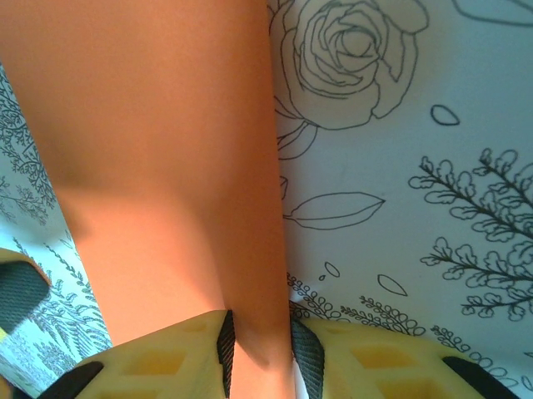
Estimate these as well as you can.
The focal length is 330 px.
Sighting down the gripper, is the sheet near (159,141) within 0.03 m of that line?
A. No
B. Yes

A

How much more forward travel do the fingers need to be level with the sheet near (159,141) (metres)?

0.008 m

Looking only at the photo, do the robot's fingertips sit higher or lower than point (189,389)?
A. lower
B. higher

B

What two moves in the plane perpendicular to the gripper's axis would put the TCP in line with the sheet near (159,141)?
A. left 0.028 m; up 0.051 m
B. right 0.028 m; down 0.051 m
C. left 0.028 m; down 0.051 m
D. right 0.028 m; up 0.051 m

A

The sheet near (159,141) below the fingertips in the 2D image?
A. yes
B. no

B

